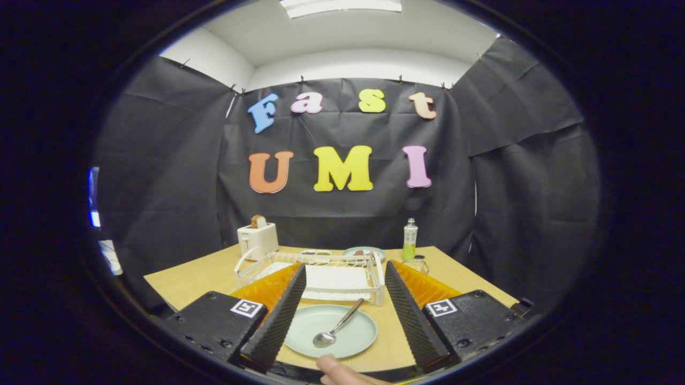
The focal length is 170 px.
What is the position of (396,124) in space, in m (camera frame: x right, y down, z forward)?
(0.331, -0.554, 1.028)

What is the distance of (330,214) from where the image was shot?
3.278 ft

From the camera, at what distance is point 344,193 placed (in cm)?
100.9

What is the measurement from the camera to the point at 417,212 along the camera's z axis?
995 mm

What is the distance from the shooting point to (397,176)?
1010 millimetres

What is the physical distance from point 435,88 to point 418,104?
1.174 feet

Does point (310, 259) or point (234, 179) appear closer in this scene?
point (310, 259)

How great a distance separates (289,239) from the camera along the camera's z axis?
0.987 m

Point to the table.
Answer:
(187, 280)

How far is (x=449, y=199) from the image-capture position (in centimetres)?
99.1

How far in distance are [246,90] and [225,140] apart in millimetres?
724

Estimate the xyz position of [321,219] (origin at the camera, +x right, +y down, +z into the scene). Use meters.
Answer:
(-0.149, 0.151, 0.996)

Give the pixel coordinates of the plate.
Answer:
(330, 331)

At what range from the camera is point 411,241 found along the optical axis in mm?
687

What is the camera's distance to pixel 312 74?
1.082 meters

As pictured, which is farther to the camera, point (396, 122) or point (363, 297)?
point (396, 122)

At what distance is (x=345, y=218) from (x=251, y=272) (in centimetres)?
63.2

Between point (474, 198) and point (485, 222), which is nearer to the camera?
point (485, 222)

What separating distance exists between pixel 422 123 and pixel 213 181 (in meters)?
1.511
